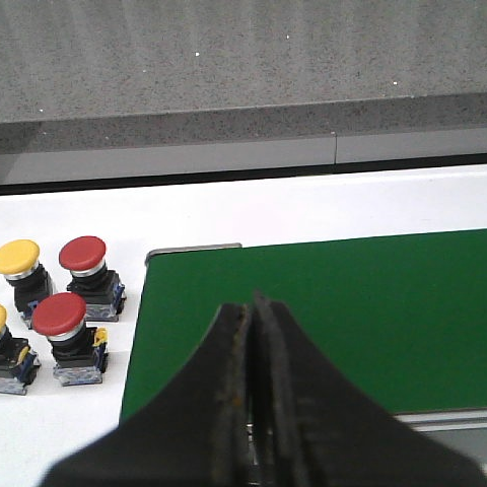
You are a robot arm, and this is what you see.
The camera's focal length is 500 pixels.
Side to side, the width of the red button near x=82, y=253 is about 1.4 inches.
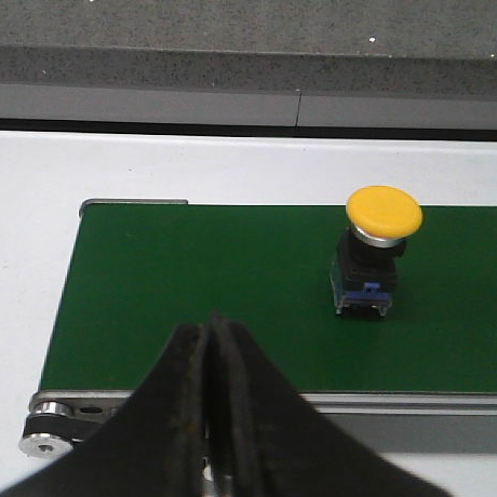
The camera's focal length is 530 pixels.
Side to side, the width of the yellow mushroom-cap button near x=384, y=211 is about 1.5 inches.
